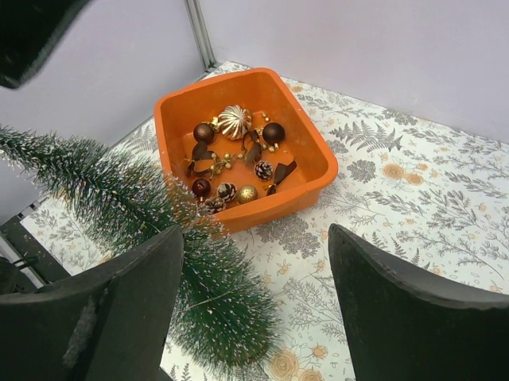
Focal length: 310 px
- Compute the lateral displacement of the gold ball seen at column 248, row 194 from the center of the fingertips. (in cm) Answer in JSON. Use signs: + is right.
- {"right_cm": -1.4}
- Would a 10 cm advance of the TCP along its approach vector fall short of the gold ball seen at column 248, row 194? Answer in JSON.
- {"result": true}
